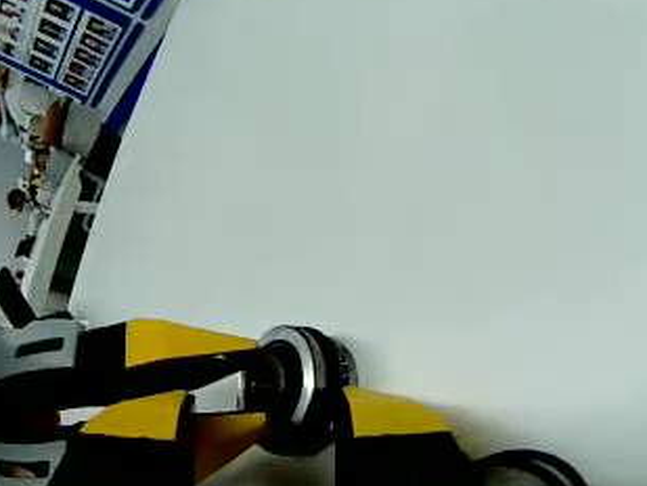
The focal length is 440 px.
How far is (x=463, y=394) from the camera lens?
0.109 m

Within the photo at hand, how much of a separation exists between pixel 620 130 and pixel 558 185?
0.076 ft

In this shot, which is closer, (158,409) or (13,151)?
(158,409)

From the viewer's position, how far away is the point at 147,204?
421mm

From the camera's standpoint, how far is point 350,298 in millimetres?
155

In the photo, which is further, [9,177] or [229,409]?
[9,177]

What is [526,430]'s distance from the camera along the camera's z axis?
9.1 cm

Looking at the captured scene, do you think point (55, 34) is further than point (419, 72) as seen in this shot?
Yes

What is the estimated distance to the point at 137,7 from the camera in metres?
2.289

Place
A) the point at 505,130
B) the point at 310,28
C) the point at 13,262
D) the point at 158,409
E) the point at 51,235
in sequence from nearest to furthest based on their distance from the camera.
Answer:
the point at 158,409
the point at 505,130
the point at 310,28
the point at 51,235
the point at 13,262

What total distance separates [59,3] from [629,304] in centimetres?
314.7

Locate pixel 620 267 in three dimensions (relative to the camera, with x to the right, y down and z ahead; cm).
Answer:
(6.9, 0.8, 8.6)

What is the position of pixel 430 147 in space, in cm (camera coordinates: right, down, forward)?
(3.8, -3.2, 14.9)

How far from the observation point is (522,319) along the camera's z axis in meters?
0.103

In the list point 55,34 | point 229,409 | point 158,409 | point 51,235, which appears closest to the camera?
point 158,409

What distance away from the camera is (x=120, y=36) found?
8.248ft

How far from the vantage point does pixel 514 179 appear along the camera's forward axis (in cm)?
11.9

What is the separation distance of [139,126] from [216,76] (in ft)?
1.042

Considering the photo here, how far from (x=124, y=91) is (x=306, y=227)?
340.3 cm

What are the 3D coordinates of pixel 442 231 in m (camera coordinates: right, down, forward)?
(0.037, -0.003, 0.134)

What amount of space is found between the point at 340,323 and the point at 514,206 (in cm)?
7.1

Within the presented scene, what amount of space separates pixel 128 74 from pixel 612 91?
11.013ft

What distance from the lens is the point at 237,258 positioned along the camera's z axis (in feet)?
0.755
